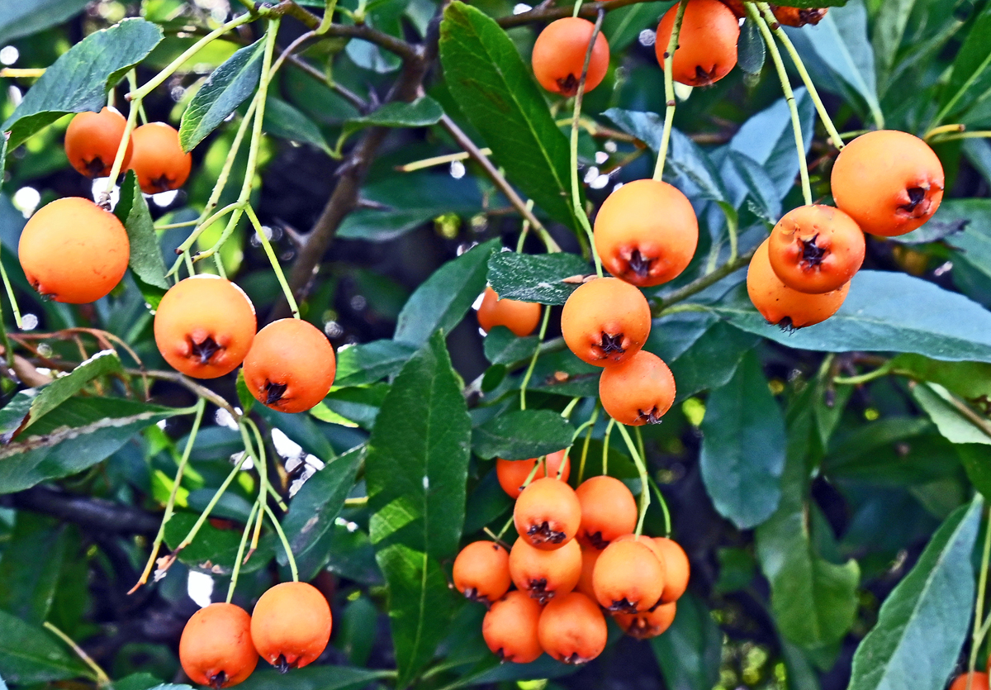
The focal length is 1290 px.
1. Of the ripe orange fruit at x=888, y=182 and the green leaf at x=797, y=560, which is a longer way from the camera?
The green leaf
2. How wide do my fingers need to spread to hold the dark green leaf at x=744, y=446?
Approximately 0.3 inches
3. Which has the larger depth value, the berry stem at x=575, y=144 or the dark green leaf at x=744, y=446?
The dark green leaf
